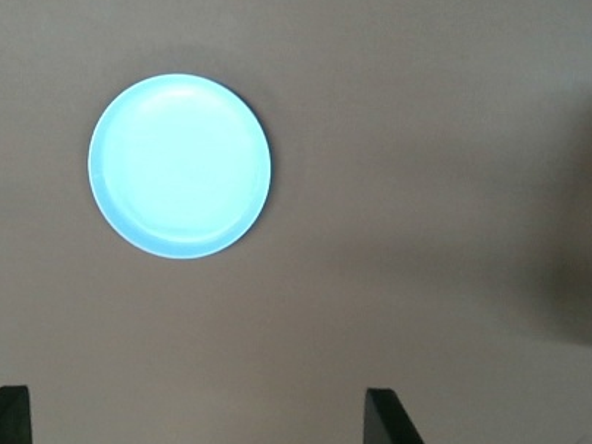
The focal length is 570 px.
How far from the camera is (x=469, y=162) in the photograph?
1.871ft

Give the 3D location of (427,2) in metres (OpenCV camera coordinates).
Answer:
(0.121, -0.205, 0.536)

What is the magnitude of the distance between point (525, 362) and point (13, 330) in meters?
0.559

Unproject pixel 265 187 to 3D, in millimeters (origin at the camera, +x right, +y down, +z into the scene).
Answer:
(-32, -34, 561)

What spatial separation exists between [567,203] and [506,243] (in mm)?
68

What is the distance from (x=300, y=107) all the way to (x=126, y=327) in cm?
30.6

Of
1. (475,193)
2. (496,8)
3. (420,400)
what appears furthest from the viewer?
(420,400)

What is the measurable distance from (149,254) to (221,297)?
89mm

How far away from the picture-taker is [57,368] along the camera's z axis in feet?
2.067

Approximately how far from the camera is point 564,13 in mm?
538

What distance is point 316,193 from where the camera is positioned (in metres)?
0.580

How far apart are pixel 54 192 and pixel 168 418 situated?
0.941 feet

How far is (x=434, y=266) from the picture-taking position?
594mm

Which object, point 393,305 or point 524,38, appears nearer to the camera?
point 524,38

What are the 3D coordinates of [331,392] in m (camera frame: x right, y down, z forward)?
(0.036, 0.185, 0.629)

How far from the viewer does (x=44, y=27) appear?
54.4 cm

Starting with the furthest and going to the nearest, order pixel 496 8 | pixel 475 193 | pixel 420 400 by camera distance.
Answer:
pixel 420 400, pixel 475 193, pixel 496 8

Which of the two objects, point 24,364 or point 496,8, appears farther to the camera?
point 24,364

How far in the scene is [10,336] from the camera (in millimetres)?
623

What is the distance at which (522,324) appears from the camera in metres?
0.607

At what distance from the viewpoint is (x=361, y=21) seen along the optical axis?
541 mm

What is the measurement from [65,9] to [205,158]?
0.206 m

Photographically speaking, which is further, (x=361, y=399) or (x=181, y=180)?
(x=361, y=399)
